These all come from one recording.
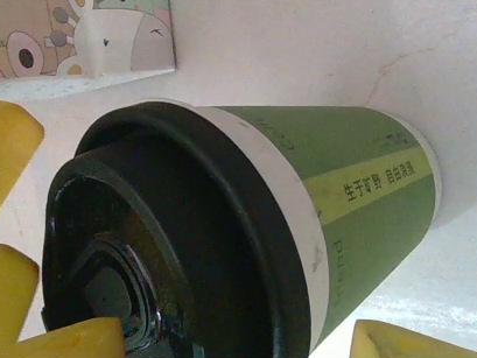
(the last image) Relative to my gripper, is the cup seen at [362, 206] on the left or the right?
Right.
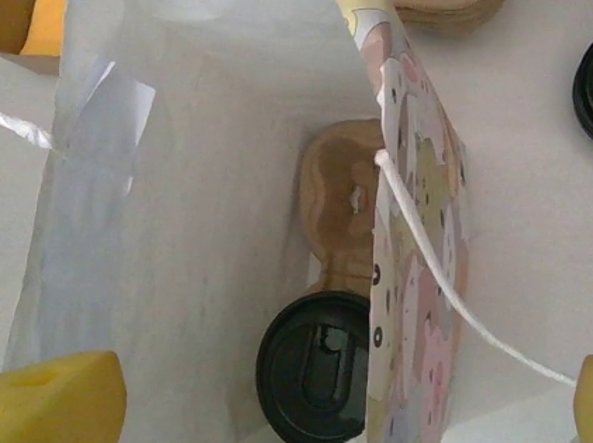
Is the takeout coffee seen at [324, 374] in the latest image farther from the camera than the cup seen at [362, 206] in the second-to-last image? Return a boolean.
True
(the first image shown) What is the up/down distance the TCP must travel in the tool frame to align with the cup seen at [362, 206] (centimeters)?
Up: 1.0 cm.
